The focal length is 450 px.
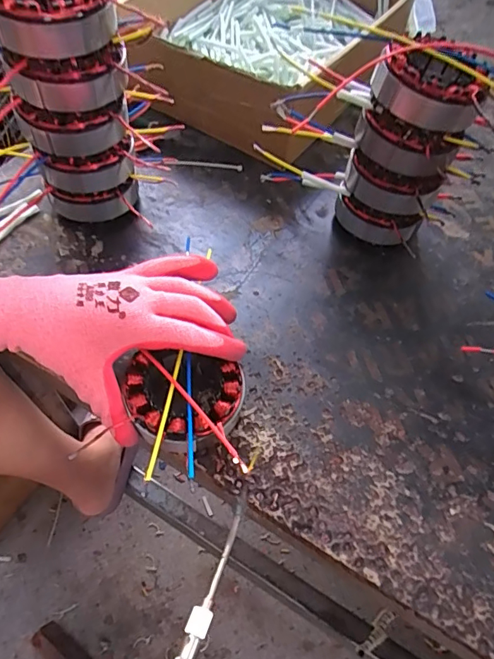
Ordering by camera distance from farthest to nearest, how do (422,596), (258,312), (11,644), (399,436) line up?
(11,644) > (258,312) > (399,436) > (422,596)

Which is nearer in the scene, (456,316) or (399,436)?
(399,436)

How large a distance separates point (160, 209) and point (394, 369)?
0.278 m

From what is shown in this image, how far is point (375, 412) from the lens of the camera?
0.362 metres

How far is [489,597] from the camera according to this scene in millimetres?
289

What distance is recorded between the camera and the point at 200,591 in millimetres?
756

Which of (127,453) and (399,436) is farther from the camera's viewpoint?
(127,453)

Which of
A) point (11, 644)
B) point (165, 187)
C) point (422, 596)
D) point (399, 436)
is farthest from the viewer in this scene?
point (11, 644)

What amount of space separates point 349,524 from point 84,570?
651mm

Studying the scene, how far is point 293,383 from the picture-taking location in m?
0.372

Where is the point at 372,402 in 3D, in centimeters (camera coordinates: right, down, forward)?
(10.2, 6.0, 36.6)

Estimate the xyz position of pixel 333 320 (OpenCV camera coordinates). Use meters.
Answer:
(0.078, -0.007, 0.410)

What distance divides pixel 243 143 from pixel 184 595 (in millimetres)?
715

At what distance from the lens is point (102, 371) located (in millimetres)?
306

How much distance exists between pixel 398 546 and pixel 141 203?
1.273 ft

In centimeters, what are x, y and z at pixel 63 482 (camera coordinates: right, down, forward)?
(-23.8, 19.8, 57.5)

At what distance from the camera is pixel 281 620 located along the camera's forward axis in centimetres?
73.5

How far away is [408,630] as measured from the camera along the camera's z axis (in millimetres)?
735

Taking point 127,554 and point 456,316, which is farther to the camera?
point 127,554

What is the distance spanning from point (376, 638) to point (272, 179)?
55.9cm

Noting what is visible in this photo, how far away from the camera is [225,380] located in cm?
33.0

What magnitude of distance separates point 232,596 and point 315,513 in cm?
55.1

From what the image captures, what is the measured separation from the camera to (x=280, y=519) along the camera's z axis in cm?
30.9
